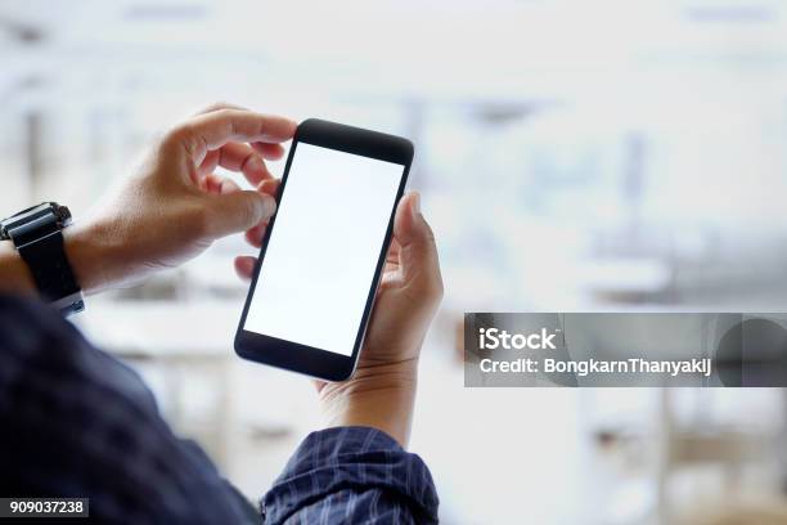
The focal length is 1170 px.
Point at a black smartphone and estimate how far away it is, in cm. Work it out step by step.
Location: (323, 250)
Edges: (289, 368), (361, 129)
Span in the image = √((361 − 289)² + (368 − 129)²) = 250 px
Actual span ≈ 14.0 cm
Depth = focal length × actual span ÷ span in the image = 1170 × 14.0 ÷ 250 = 65.5 cm
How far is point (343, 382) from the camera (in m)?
0.649
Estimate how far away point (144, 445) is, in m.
0.403
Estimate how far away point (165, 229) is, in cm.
61.3
